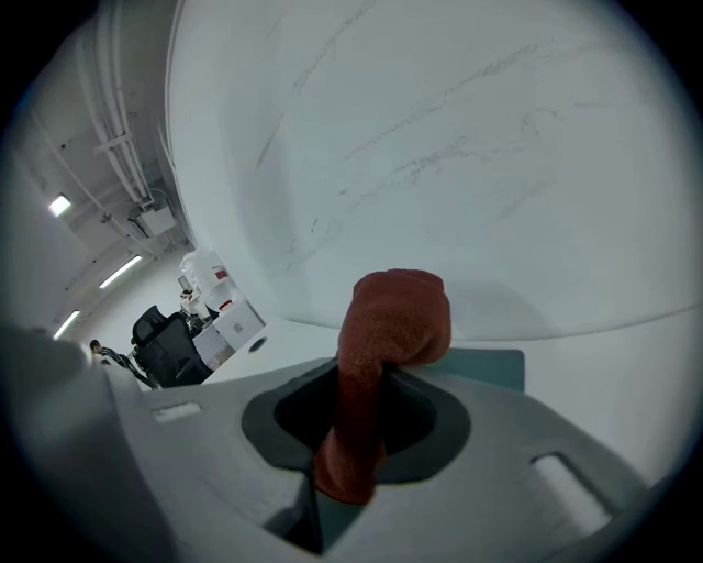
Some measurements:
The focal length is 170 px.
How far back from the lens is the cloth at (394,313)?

It's about 9.8 cm away.

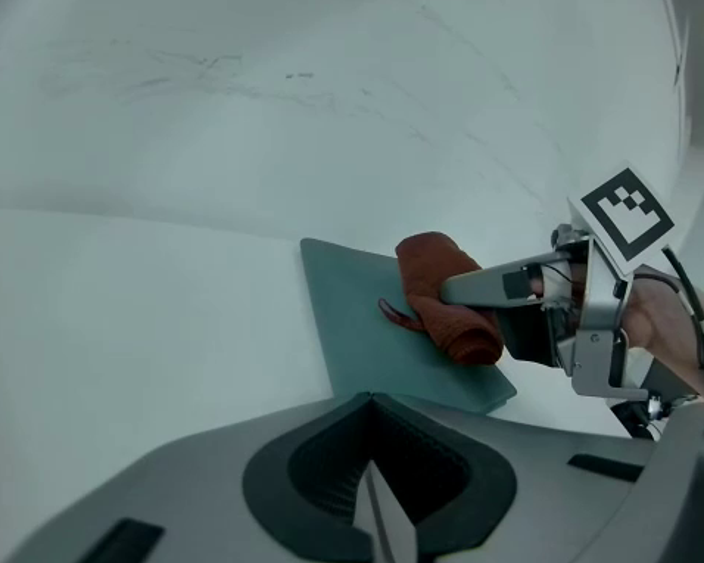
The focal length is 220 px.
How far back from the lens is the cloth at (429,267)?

It's about 20.2 cm away.

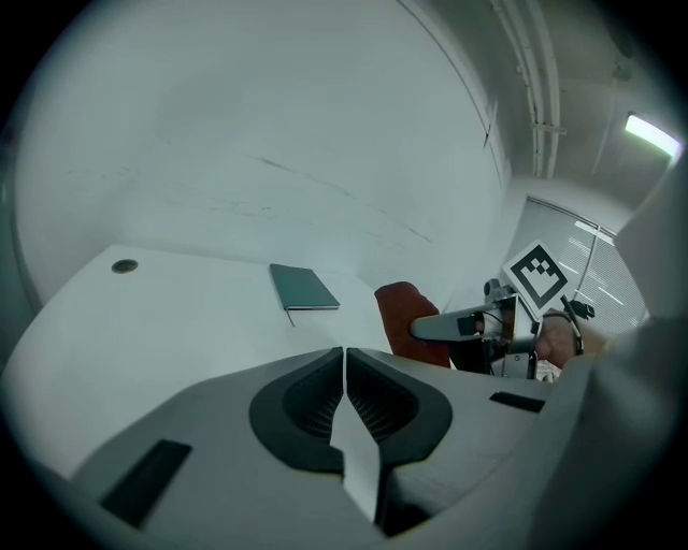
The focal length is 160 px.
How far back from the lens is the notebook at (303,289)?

It's about 44.4 cm away.

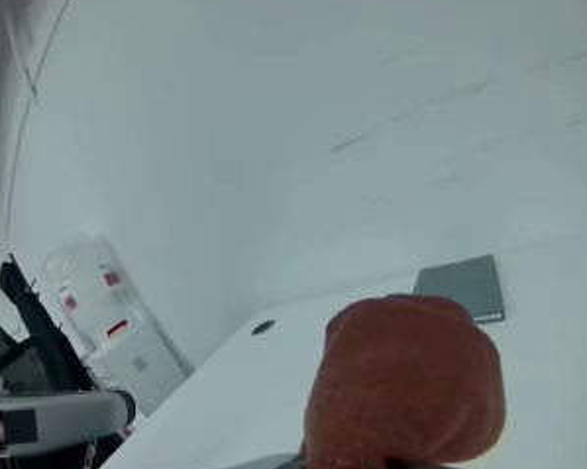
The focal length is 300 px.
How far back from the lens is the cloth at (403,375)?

It's about 8.7 cm away.

